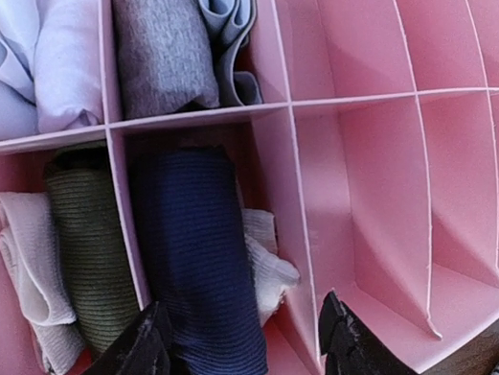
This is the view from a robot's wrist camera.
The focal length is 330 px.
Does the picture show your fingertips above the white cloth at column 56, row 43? no
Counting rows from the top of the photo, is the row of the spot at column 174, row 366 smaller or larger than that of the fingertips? larger
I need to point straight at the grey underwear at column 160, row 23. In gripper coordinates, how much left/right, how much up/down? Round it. left by 3cm; up by 8cm
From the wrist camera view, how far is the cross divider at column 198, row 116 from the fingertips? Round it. 7cm
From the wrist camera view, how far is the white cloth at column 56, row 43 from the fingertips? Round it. 11cm
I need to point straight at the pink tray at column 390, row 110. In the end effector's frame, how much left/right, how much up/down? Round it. right by 7cm; up by 5cm
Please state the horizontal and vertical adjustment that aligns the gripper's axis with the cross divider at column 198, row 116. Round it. left by 2cm; up by 5cm
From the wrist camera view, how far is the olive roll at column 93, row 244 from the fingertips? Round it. 6cm
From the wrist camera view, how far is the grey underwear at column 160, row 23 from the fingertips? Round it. 11cm
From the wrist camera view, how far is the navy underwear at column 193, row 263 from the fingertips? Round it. 3cm
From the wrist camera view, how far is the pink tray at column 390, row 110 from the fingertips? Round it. 11cm
